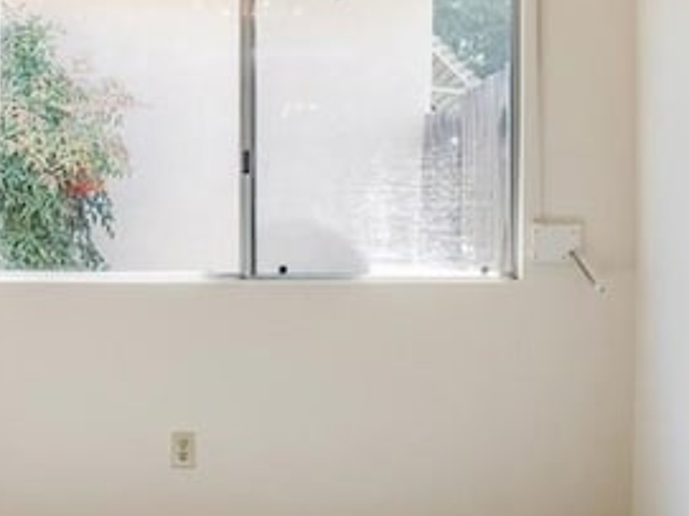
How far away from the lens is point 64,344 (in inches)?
143

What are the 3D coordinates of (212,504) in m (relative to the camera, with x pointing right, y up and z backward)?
(-0.44, -0.82, -3.68)

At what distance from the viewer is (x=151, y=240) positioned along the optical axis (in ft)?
12.2

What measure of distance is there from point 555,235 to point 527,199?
15 centimetres

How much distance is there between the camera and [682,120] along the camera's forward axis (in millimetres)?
3208

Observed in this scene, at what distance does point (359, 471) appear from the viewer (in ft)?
12.1

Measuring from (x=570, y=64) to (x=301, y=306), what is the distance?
47.7 inches

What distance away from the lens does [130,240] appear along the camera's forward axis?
3710 mm

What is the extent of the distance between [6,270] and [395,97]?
145 centimetres

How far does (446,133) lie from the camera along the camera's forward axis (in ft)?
12.2

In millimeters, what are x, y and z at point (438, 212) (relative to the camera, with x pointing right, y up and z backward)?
(320, 158, -3743)

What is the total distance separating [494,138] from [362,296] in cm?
70

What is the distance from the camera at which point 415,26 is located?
3.71 m

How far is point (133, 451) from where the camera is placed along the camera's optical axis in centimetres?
366

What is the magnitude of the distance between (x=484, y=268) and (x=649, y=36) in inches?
36.6

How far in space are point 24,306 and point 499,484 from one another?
1699mm

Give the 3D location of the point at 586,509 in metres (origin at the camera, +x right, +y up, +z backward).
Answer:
(0.81, -0.84, -3.72)

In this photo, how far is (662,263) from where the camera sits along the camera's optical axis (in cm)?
342
